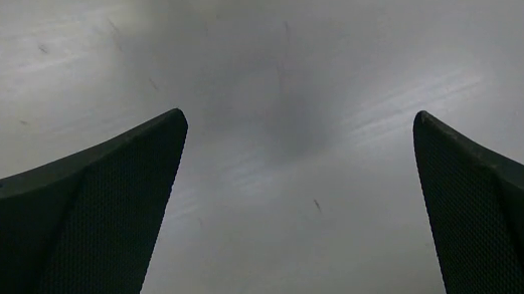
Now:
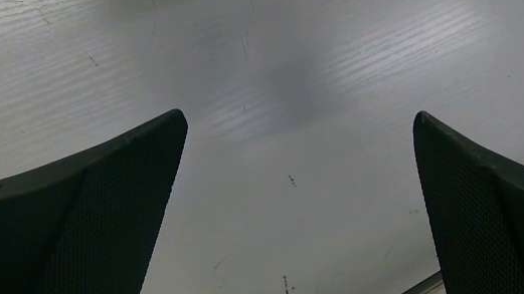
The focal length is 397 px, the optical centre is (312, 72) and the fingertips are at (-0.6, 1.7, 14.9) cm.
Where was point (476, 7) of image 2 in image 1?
[481, 63]
